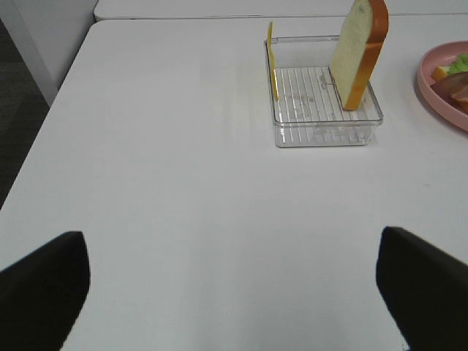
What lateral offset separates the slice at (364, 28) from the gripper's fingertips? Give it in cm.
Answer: 16.8 centimeters to the right.
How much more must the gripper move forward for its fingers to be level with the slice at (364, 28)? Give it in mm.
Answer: 373 millimeters.
